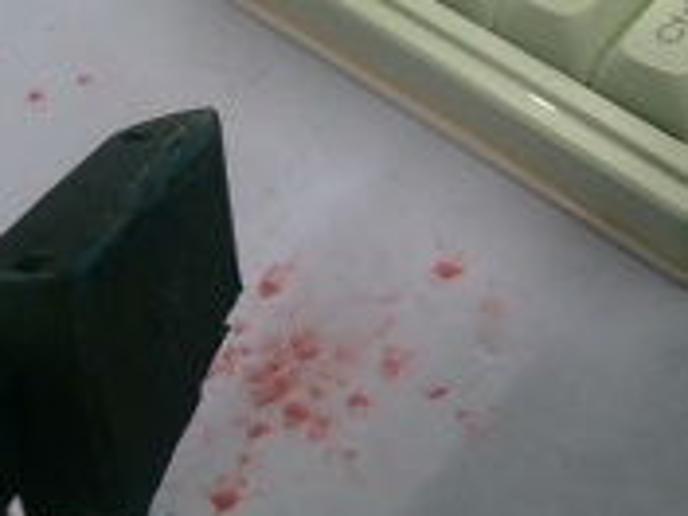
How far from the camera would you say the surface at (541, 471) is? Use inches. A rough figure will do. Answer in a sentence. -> Looking through the camera, the surface at (541, 471) is about 5 in away.
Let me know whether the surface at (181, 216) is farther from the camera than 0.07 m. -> yes
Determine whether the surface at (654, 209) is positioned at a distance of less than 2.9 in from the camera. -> no
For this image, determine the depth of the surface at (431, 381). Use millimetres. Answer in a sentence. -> The camera is separated from the surface at (431, 381) by 134 mm.
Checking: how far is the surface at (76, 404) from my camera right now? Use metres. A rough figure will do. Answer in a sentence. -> Along the camera's viewing axis, the surface at (76, 404) is 0.08 m out.
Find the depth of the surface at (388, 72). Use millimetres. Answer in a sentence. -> The surface at (388, 72) has a depth from the camera of 152 mm.
